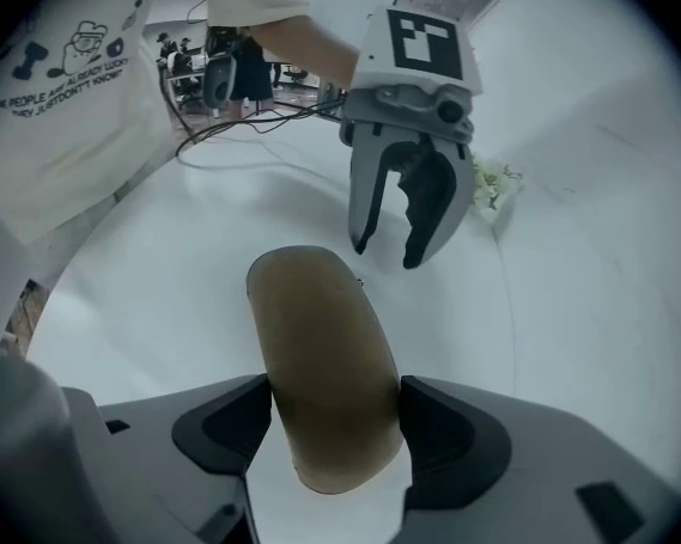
Q1. Where along the depth axis is the spot at (316,361), counting from the camera? Answer in a sentence.
A1. It's roughly 0.093m from the lens.

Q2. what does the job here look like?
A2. picking up or handing over an object

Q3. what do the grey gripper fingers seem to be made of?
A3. probably hard plastic

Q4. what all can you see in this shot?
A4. a brown rounded object held in gripper jaws, a second grey gripper with a black and white marker, a white table, some cables, a person in a printed white shirt and some pale flowers.

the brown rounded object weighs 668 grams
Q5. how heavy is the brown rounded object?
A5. 668 grams

